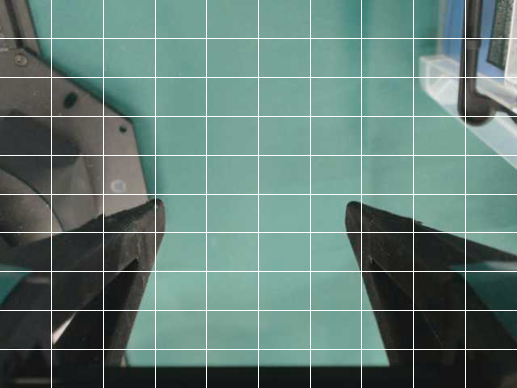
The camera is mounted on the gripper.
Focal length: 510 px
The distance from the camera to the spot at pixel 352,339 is 19.7 inches.
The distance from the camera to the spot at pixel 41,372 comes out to 3.5 inches.
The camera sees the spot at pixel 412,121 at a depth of 15.8 inches.
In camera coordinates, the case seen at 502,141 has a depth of 10.9 inches.
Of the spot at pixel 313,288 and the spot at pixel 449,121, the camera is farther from the spot at pixel 313,288.
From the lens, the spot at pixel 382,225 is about 5.2 inches away.
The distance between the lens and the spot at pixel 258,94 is 15.0 inches.
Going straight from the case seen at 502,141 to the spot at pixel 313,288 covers 9.3 inches.
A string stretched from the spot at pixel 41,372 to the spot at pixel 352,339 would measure 17.6 inches.
